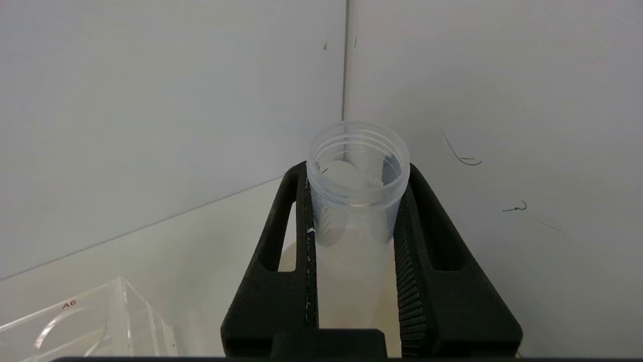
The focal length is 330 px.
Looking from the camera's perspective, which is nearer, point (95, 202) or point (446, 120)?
point (446, 120)

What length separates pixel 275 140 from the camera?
295 mm

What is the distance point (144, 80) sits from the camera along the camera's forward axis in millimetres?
209

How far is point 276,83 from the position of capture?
25.7cm

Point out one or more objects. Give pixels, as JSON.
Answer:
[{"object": "clear empty test tube", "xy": [357, 176]}]

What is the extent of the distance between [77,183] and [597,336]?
32.5 cm

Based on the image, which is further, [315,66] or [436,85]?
[315,66]

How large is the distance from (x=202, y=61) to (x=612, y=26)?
0.212 meters

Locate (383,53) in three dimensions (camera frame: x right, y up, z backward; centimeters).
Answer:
(4.1, 9.1, -22.5)

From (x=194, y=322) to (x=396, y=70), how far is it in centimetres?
22.2

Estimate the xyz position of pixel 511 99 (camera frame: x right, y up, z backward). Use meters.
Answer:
(0.089, 0.041, -0.154)

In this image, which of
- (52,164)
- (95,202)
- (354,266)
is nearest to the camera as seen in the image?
(354,266)

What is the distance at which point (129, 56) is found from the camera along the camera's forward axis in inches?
7.72

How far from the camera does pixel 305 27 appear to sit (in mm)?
239

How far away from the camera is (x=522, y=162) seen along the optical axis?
160 mm

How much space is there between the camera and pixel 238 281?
0.249 meters

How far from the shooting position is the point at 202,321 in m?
0.228

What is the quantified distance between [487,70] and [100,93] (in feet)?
0.732
